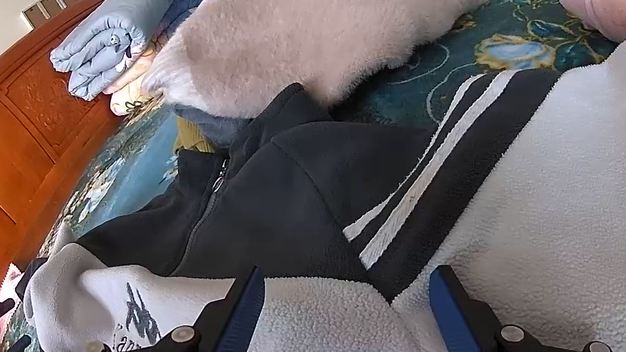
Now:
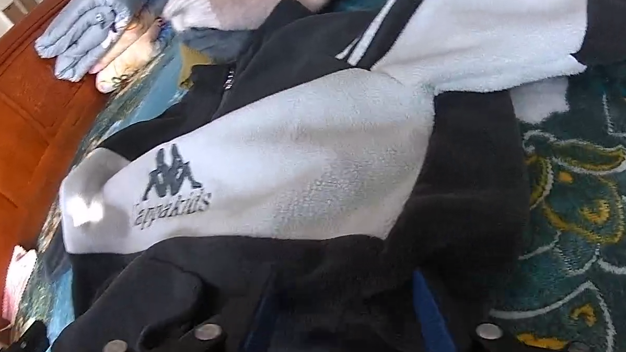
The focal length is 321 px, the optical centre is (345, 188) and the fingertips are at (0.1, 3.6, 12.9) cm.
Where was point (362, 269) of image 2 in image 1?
out of view
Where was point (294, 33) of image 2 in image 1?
[297, 149]
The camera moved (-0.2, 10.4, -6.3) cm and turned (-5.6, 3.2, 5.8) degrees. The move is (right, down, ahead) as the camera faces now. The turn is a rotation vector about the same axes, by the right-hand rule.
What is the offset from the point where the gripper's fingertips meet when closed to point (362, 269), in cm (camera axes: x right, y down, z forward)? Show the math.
In image 1: out of view, so can't triangulate
Estimated depth ≈ 12.0 cm
Right of the camera = (x - centre x) · depth / focal length = (362 - 345) · 12.0 / 321 = 0.6 cm
Down from the camera = (y - centre y) · depth / focal length = (269 - 188) · 12.0 / 321 = 3.0 cm
Offset = (right, down, depth) - fingertips = (0.6, 3.0, 12.0) - (0.1, 3.6, 12.9) = (0.5, -0.6, -0.9) cm
Is that point where the fingertips would close? yes
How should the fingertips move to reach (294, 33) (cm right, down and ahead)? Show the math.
In image 1: (297, 149)
Lens distortion: too large to triangulate
Estimated depth ≈ 27.4 cm
Right of the camera ≈ -4.7 cm
Down from the camera ≈ -14.5 cm
Offset = (right, down, depth) - fingertips = (-4.7, -14.5, 27.4) - (0.1, 3.6, 12.9) = (-4.8, -18.1, 14.5) cm
Is that point where the fingertips would close? no
